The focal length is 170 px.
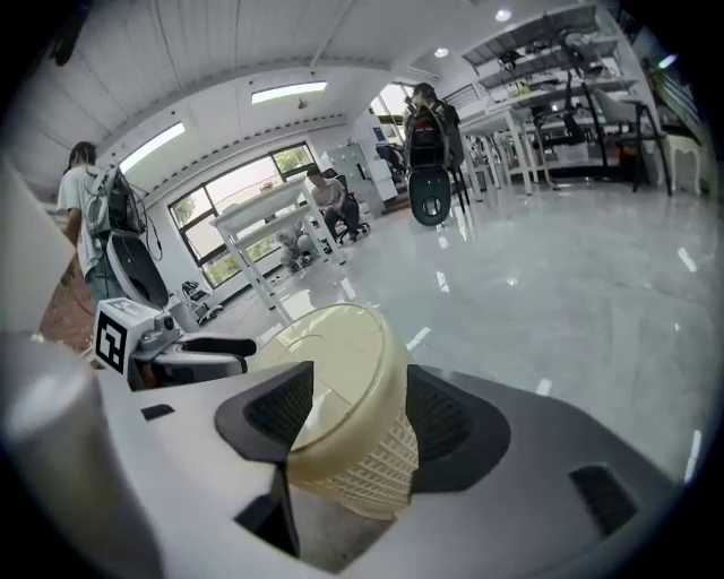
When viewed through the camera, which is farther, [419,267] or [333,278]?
[333,278]

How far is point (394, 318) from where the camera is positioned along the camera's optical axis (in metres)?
0.551

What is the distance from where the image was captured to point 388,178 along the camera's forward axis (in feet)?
12.590

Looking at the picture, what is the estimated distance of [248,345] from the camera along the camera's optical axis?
197 millimetres

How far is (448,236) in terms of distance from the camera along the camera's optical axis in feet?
3.150

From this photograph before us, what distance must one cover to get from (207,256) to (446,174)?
441.8 centimetres

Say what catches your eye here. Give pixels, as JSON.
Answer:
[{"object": "wastebasket", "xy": [346, 406]}]

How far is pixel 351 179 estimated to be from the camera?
3495 mm

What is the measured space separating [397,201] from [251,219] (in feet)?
10.860

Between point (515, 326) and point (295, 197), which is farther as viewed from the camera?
point (295, 197)

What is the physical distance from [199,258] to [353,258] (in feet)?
12.219

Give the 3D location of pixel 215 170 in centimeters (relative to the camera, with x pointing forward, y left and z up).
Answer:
(260.1, 302.9, 244.2)

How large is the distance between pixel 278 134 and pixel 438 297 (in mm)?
4548

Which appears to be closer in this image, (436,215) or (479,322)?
(479,322)

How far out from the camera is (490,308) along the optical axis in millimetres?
393

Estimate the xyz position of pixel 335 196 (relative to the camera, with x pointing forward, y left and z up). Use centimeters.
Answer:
(237.0, 33.3, 131.6)

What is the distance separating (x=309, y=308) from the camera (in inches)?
37.17

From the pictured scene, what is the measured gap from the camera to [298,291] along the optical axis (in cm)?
135.3
